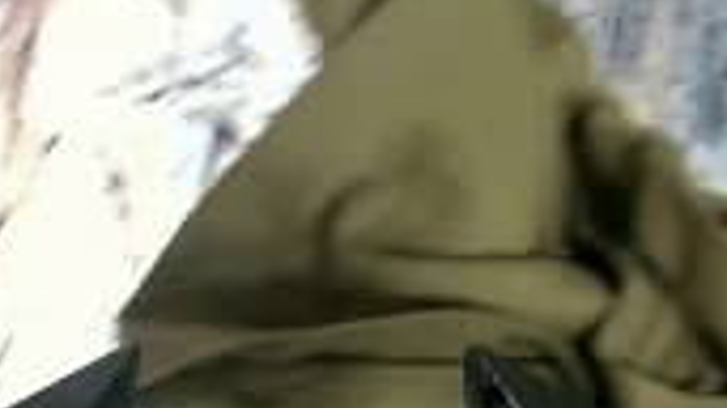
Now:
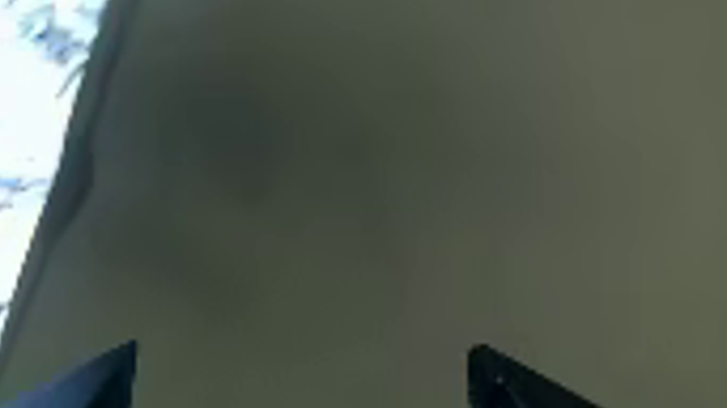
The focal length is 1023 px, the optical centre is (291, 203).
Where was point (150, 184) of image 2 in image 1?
out of view
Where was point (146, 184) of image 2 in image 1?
out of view
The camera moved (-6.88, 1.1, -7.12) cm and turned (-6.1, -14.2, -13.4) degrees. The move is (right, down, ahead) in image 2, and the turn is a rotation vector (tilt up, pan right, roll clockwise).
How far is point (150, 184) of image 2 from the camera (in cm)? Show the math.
In image 1: out of view, so can't triangulate
Depth by eye ≈ 30.6 cm
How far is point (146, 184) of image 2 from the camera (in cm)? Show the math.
In image 1: out of view, so can't triangulate
Depth by eye ≈ 30.5 cm
